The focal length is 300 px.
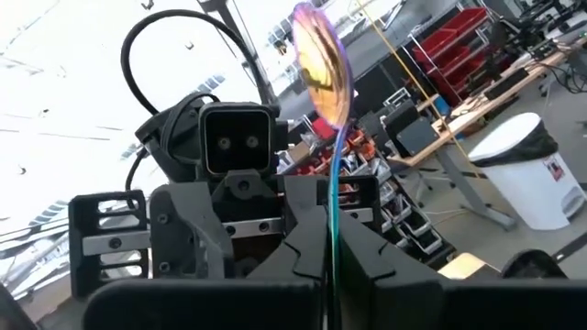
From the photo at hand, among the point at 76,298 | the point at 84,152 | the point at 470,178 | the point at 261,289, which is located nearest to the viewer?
the point at 261,289

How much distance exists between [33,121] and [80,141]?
702 millimetres

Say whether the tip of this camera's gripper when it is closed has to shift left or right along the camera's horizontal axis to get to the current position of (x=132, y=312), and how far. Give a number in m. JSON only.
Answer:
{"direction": "left", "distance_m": 0.030}

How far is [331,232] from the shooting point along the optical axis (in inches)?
3.35

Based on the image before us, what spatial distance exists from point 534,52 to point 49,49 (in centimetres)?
373.6

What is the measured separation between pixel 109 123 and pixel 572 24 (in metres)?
4.559

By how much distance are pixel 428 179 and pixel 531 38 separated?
165.2cm

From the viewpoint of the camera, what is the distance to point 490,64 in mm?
2396

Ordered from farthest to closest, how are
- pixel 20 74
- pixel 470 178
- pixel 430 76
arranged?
1. pixel 430 76
2. pixel 470 178
3. pixel 20 74

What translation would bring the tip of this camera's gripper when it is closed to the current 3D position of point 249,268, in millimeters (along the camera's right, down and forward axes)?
(-38, 42, 69)

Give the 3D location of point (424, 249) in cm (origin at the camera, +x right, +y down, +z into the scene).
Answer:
(90.7, 58.0, 207.6)

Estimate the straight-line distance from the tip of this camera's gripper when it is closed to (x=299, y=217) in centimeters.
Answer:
4.9

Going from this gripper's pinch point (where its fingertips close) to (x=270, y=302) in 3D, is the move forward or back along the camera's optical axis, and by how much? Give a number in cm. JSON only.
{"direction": "back", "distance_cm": 7.4}

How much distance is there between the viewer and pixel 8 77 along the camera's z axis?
7.801 feet

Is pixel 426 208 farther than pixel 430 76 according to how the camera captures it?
No

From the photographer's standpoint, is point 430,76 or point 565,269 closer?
point 565,269

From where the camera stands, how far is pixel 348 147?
6.951 feet

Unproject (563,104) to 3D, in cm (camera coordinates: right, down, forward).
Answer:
(273.1, -63.5, 299.1)

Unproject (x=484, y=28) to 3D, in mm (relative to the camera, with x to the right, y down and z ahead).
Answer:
(2746, -2006, 4255)

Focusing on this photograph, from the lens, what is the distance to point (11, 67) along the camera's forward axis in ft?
7.644

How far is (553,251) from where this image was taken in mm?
1603

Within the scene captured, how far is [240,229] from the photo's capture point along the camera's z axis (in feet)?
0.574

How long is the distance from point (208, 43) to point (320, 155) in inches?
89.69

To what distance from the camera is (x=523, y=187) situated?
1705mm

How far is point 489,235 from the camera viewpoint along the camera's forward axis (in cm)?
207.7

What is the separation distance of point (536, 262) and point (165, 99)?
4.032 metres

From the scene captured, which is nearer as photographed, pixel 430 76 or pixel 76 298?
pixel 76 298
